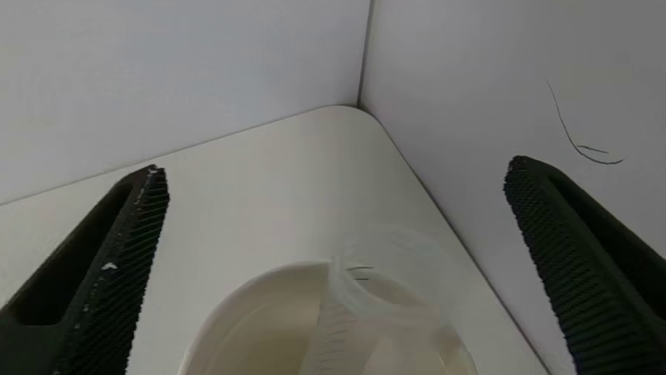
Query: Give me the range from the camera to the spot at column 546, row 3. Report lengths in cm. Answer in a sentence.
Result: Seen from the camera, the spot at column 546, row 3 lies at a depth of 15.3 cm.
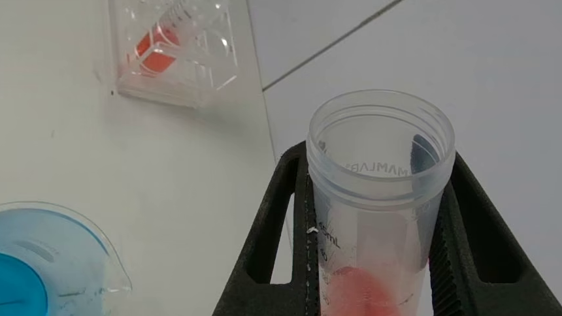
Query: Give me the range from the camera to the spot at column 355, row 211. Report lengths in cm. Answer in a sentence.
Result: Seen from the camera, the spot at column 355, row 211 lies at a depth of 9.6 cm.
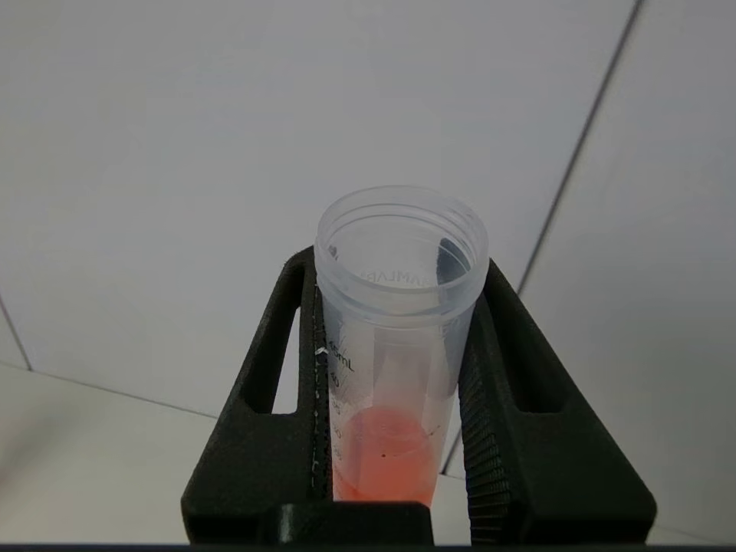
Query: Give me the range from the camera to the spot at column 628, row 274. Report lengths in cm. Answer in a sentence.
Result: Seen from the camera, the spot at column 628, row 274 lies at a depth of 28.8 cm.
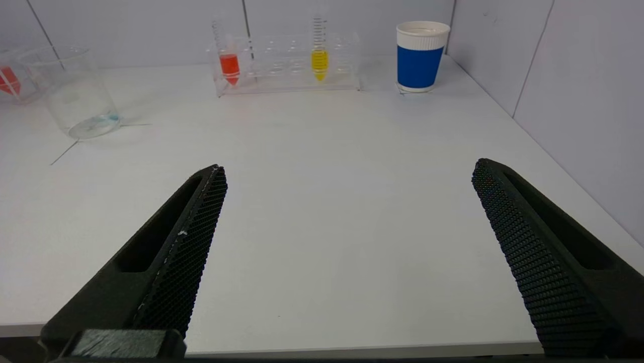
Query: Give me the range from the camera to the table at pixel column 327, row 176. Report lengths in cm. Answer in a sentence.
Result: Seen from the camera, the table at pixel column 327, row 176 lies at a depth of 35.9 cm.
